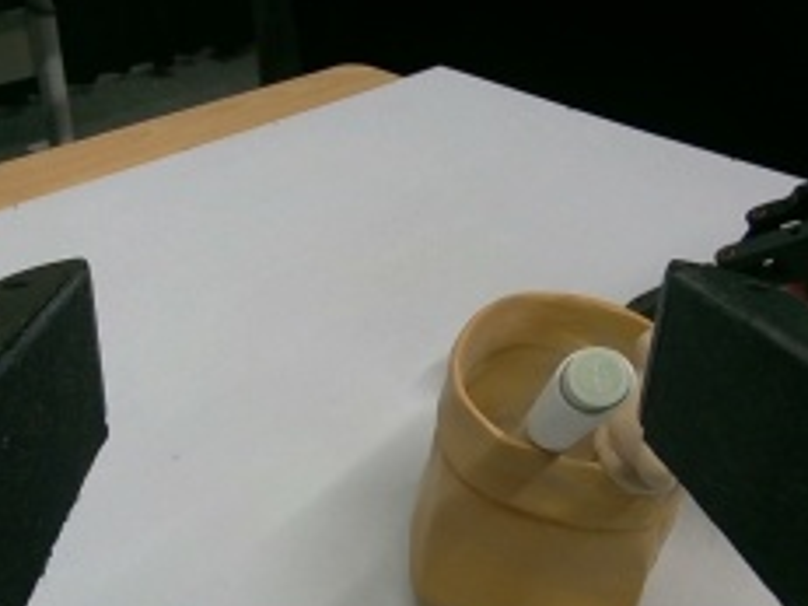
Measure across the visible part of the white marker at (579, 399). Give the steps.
Actual span ≈ 1.1 cm
Endpoints: (554, 374), (601, 421)
Span in pixels = sqrt((601 - 554)^2 + (421 - 374)^2) = 66 px
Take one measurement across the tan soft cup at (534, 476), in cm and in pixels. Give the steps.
Actual span ≈ 6.2 cm
Endpoints: (431, 453), (676, 509)
Span in pixels = sqrt((676 - 431)^2 + (509 - 453)^2) = 251 px
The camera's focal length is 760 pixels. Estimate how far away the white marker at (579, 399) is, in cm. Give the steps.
Distance from the camera = focal length * actual span / span in pixels = 760 * 1.1 / 66 = 12.7 cm
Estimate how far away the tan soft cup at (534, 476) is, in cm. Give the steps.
Distance from the camera = focal length * actual span / span in pixels = 760 * 6.2 / 251 = 18.8 cm
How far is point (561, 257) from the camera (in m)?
0.404
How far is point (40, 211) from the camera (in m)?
0.415
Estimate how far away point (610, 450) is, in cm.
17.3
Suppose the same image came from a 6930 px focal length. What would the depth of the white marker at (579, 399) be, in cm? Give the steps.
Distance from the camera = focal length * actual span / span in pixels = 6930 * 1.1 / 66 = 115.5 cm
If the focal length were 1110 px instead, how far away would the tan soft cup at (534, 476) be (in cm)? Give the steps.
Distance from the camera = focal length * actual span / span in pixels = 1110 * 6.2 / 251 = 27.4 cm
